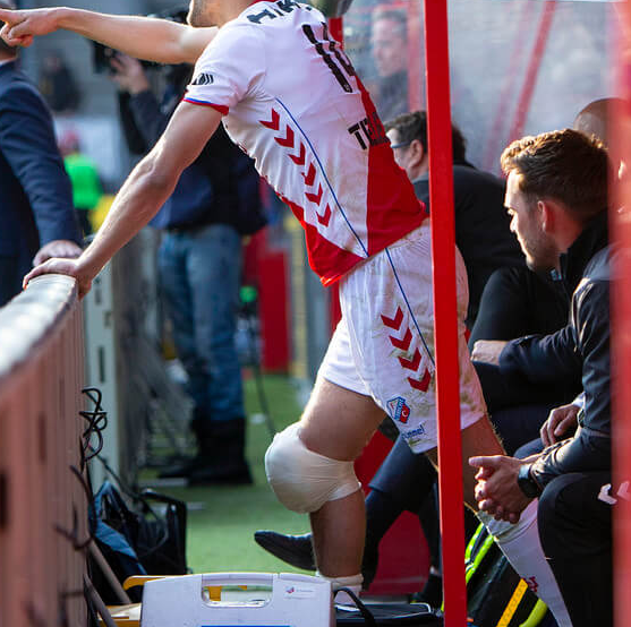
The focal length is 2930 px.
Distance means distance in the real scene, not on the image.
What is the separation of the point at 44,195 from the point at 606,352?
12.0ft

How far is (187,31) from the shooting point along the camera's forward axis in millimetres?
8303

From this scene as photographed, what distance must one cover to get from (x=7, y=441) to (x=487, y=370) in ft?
17.1

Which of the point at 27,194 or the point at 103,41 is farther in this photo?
the point at 27,194

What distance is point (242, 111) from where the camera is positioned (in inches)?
268

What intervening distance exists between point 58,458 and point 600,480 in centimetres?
201

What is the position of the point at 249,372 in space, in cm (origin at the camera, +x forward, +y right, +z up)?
(2573, -58, -52)

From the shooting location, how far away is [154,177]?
6.51 metres

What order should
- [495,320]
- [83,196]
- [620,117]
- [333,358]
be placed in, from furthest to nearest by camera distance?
[83,196], [495,320], [333,358], [620,117]

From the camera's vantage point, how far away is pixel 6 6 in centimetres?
1078

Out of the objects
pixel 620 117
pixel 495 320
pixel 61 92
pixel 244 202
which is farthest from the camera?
pixel 61 92

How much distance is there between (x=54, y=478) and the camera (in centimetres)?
455

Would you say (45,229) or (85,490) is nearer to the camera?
(85,490)

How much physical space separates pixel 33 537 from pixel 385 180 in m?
3.21

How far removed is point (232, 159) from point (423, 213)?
667cm

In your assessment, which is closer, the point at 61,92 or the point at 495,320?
the point at 495,320

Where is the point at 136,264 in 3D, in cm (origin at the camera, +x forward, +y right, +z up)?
(1634, -100, 28)

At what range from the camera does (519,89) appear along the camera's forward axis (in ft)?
40.0

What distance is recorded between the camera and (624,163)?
4.13 metres

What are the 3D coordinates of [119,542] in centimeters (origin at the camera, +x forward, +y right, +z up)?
(842, -56, -66)

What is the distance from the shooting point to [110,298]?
12.4m

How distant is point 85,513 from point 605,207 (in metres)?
1.81

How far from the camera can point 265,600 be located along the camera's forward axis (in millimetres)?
7044
